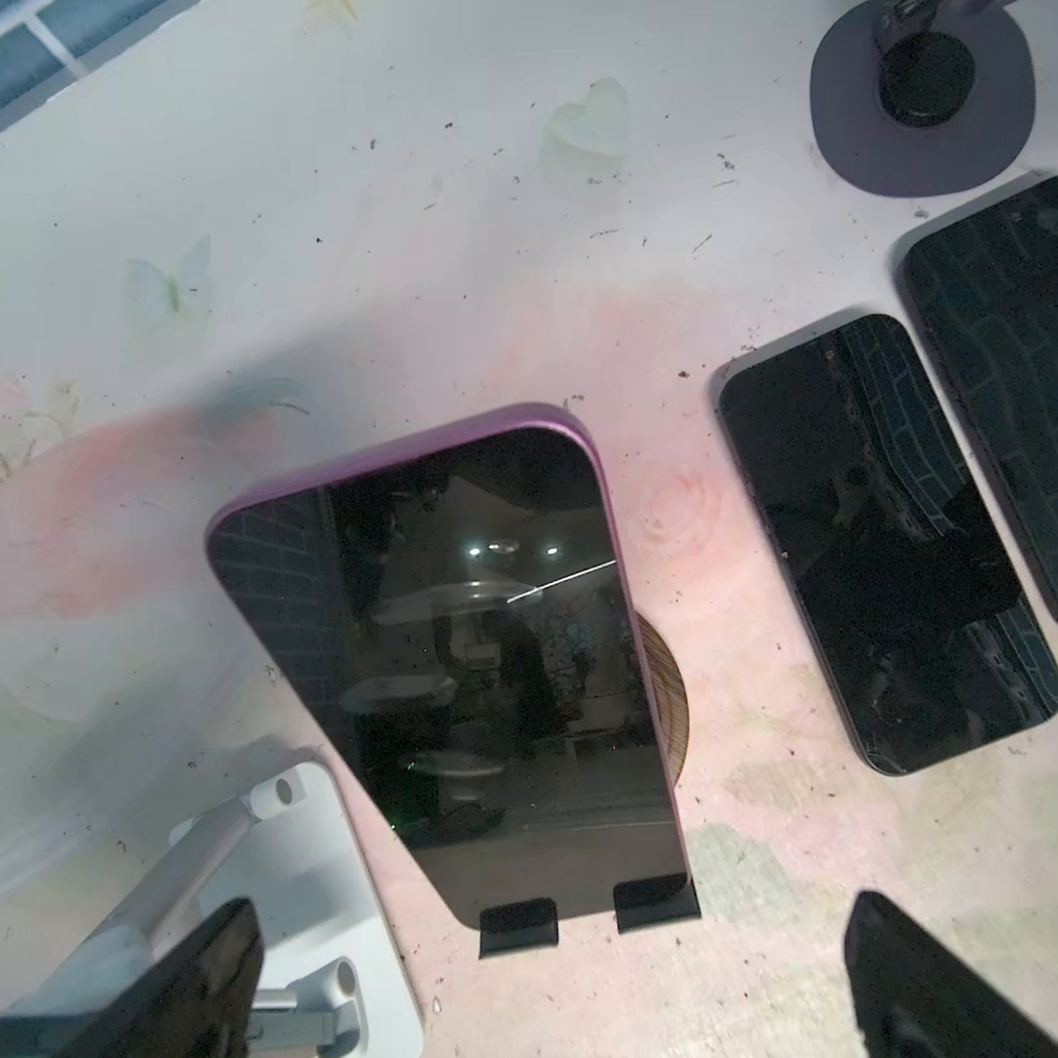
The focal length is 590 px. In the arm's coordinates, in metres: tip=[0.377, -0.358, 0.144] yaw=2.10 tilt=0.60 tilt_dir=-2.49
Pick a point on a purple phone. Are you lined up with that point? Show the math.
Purple phone: pixel (421, 570)
Where the gripper would land, going straight down: (569, 824)
Offset right in the image ≈ -0.022 m
Offset up in the image ≈ 0.050 m
Image right, in the arm's axes = (cos(yaw), sin(yaw)) = (cos(2.10), sin(2.10)) = (-0.505, 0.863)
Image up, in the arm's axes = (-sin(yaw), cos(yaw)) = (-0.863, -0.505)
Move = offset right × image right + offset up × image up = -0.022 × (-0.505, 0.863) + 0.050 × (-0.863, -0.505) = (-0.032, -0.044) m
Target = tip + move = (0.377, -0.358) + (-0.032, -0.044) = (0.345, -0.402) m
Length of the move = √((-0.032)² + (-0.044)²) = 0.054 m
Lined up (within 0.02 m)? 0.054 ≥ 0.02, so no
